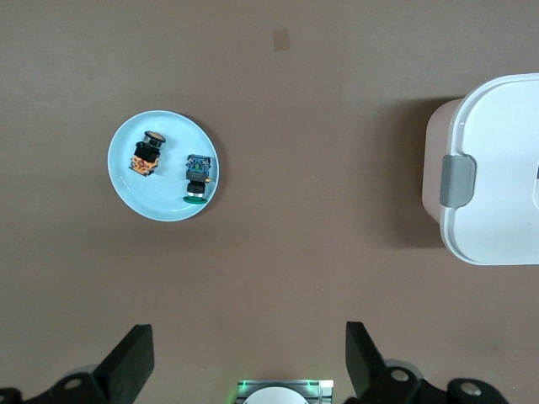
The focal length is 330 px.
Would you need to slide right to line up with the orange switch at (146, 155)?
No
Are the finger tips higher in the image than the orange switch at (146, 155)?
No
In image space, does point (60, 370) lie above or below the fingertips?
Below
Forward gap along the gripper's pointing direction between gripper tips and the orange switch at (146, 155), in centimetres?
About 36.5 centimeters
